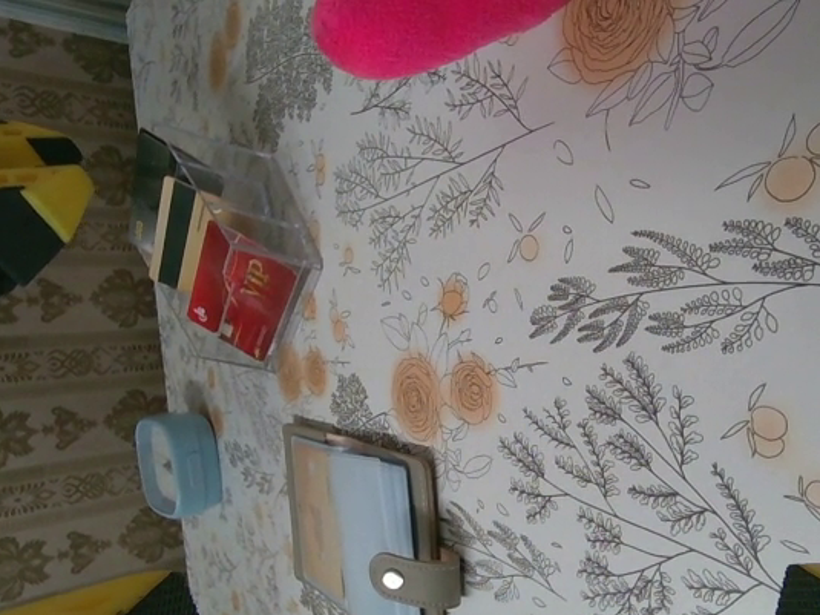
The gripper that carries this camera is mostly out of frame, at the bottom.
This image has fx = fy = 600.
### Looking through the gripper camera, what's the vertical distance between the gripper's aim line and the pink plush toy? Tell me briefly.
Around 8.6cm up, I think.

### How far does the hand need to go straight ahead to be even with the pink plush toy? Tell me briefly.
That'd be 11.7cm.

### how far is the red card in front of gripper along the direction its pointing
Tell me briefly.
26.9cm from the fingertips.

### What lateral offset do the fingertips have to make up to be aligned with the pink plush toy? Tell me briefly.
About 1.6cm to the left, I think.

